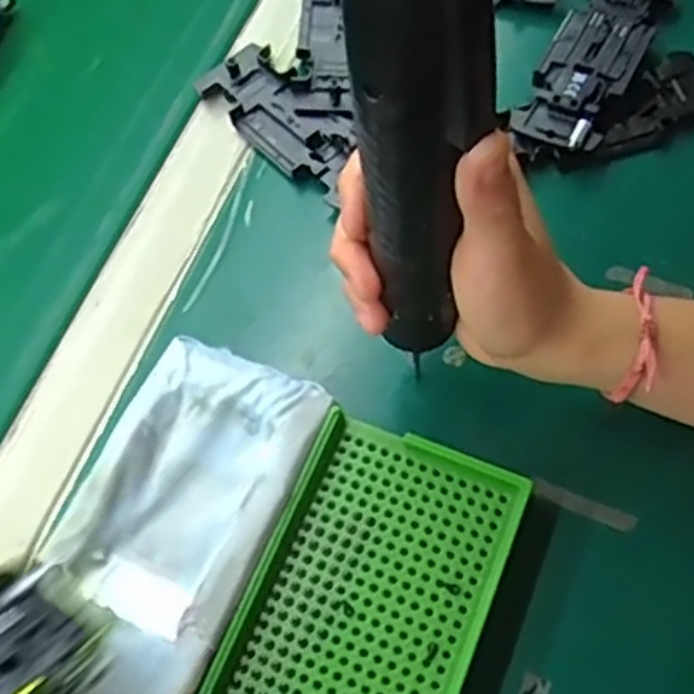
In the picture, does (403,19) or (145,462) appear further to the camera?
(145,462)

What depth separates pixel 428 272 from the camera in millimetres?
305

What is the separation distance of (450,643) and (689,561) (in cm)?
10.5

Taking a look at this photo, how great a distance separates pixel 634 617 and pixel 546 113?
0.245 m

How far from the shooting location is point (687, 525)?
1.154 feet

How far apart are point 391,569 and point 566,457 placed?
0.297 ft

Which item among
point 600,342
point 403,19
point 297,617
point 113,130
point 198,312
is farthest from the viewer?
point 113,130

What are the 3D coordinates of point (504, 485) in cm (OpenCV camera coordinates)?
(6.5, 5.8, 35.1)

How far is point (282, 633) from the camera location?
342 millimetres

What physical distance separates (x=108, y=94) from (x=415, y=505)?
0.311m

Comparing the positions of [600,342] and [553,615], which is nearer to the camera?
[600,342]

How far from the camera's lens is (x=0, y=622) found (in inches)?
11.47

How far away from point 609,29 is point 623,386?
0.222 m

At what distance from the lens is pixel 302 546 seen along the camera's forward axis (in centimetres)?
35.5

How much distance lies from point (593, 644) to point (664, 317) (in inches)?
5.27

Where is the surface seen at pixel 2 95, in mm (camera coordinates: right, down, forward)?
(-209, -152, 514)

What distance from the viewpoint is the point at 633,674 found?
0.334 meters

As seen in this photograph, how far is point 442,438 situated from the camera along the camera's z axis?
38.2cm

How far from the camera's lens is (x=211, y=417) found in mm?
370

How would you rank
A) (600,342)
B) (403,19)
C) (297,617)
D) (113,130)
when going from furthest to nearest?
(113,130) > (297,617) > (600,342) > (403,19)

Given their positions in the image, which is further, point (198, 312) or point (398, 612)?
point (198, 312)

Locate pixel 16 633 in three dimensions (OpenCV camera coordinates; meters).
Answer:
(-0.111, 0.096, 0.289)

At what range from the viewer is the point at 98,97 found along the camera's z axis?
50.1 centimetres
